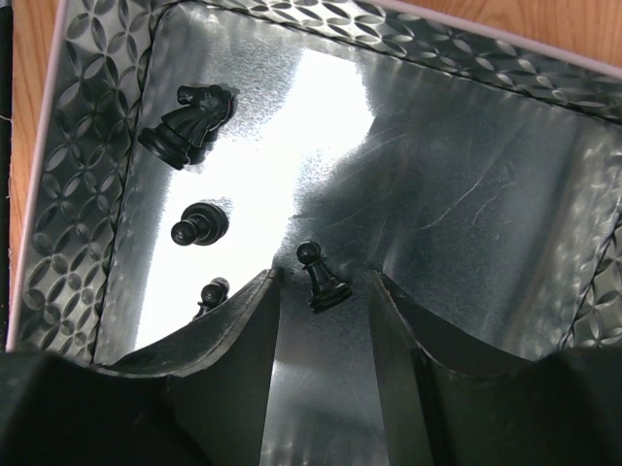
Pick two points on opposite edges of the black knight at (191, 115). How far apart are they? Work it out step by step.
Actual size ≈ 3.0 cm
Opposite edges: (162, 159), (213, 85)
Size in pixels = sqrt((213 - 162)^2 + (159 - 85)^2) = 90 px
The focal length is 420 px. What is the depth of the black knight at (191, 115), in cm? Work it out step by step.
Distance from the camera = focal length * actual size / size in pixels = 420 * 3.0 / 90 = 14.0 cm
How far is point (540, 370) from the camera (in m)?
0.038
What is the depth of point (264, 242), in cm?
15.3
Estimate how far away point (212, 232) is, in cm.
14.8
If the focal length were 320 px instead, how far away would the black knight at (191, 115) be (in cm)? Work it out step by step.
Distance from the camera = focal length * actual size / size in pixels = 320 * 3.0 / 90 = 10.7 cm
